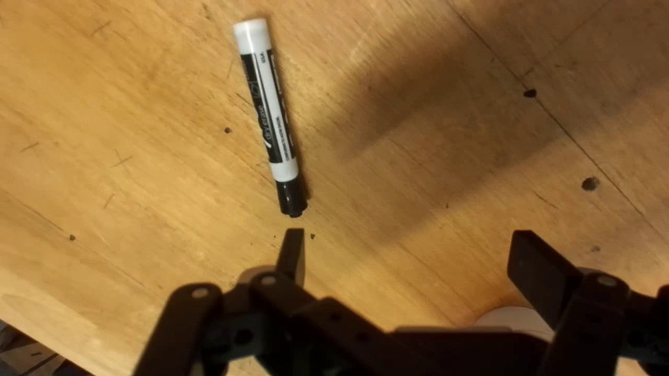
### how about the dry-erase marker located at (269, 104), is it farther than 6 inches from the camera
Yes.

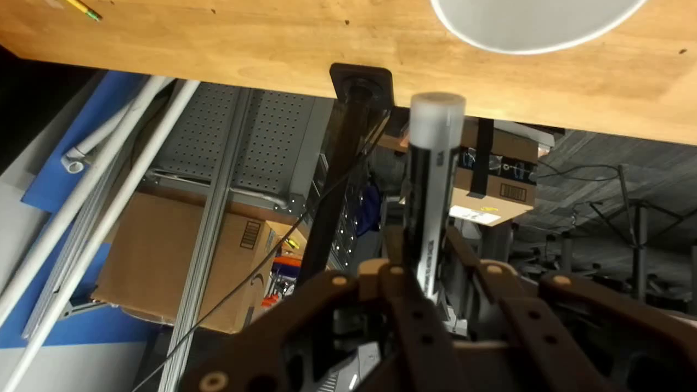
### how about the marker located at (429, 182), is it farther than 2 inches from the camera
Yes.

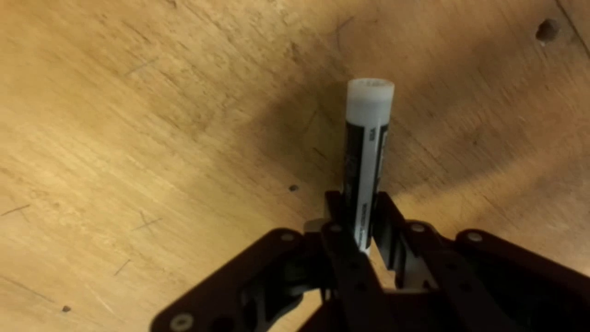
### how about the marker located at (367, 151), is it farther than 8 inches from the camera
No.

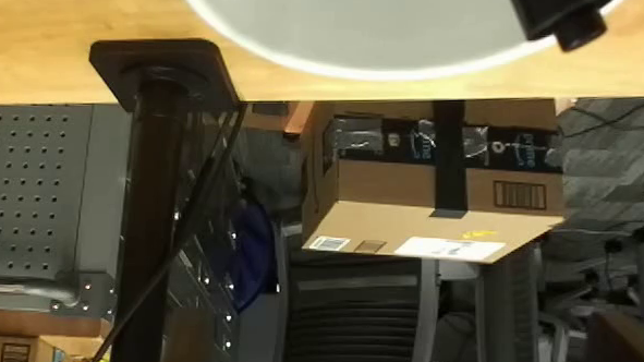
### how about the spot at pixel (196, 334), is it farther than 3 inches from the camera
Yes.

